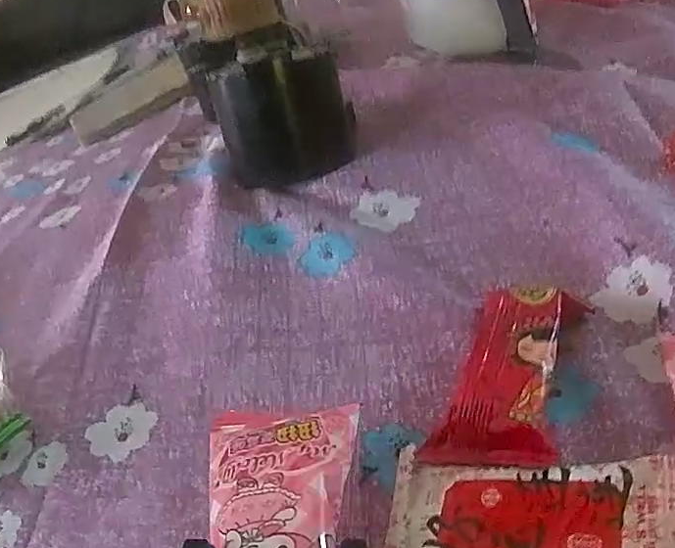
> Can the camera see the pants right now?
no
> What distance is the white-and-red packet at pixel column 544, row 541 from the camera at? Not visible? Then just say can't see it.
roughly 11.4 centimetres
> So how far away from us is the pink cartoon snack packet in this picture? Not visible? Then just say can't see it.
roughly 11.6 centimetres
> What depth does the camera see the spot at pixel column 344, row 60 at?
roughly 37.7 centimetres
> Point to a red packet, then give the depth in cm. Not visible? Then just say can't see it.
column 509, row 380, 14.7 centimetres
